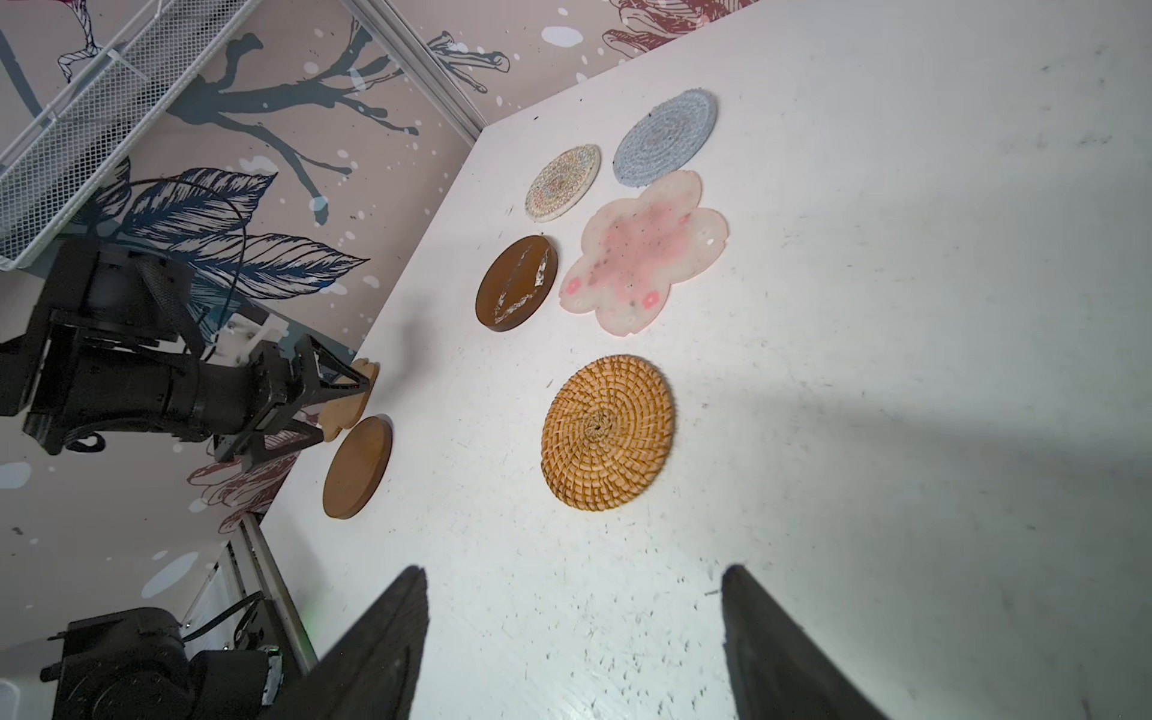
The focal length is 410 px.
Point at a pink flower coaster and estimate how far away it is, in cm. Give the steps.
Position in the image: (654, 241)
Edges: (575, 313), (701, 192)
Apparent size = sqrt((701 - 575)^2 + (313 - 192)^2) = 175 px
Real size: about 14.1 cm
Depth = focal length * real size / apparent size = 410 * 14.1 / 175 = 33.0 cm
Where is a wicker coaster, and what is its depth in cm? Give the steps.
Position in the image: (605, 443)
Edges: (598, 509), (617, 355)
Apparent size = sqrt((617 - 598)^2 + (509 - 355)^2) = 155 px
Real size: about 10.4 cm
Depth = focal length * real size / apparent size = 410 * 10.4 / 155 = 27.5 cm
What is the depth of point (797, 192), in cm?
28.1
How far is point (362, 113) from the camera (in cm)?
66.7
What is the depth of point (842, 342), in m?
0.221
